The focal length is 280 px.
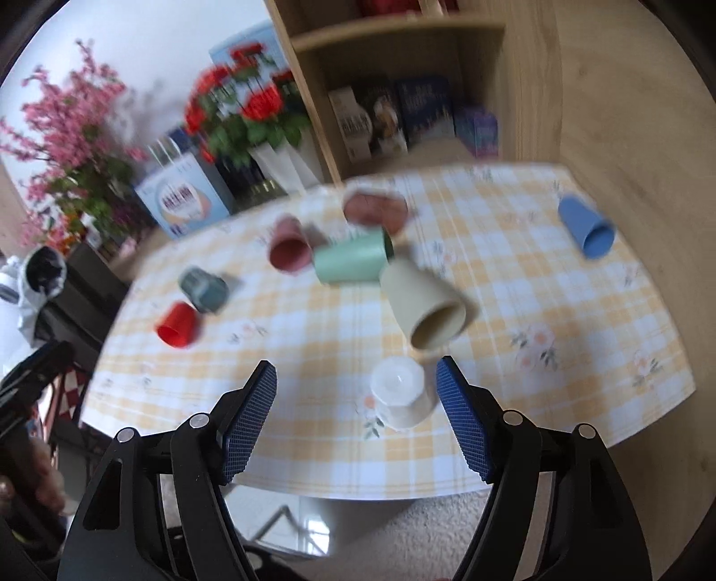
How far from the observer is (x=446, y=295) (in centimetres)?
27.4

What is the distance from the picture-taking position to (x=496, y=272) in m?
0.353

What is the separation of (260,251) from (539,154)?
0.665 meters

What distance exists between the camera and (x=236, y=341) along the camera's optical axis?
15.69 inches

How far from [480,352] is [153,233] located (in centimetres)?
126.5

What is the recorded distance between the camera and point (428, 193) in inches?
19.97

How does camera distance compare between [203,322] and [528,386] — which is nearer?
[528,386]

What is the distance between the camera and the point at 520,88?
36.3cm

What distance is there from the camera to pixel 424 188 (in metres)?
0.523

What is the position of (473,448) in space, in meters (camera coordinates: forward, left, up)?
(0.071, -0.037, -0.047)

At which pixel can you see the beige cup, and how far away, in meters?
[423, 304], 0.273 meters

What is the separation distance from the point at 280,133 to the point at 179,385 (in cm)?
47.8

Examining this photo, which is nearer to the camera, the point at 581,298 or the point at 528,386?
the point at 528,386

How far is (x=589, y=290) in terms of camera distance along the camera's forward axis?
28.7 centimetres

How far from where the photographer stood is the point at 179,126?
59.5cm

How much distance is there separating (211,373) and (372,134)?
0.695m

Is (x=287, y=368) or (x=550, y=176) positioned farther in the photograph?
(x=550, y=176)

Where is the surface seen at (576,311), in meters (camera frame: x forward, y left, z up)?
(0.278, -0.296, -0.019)
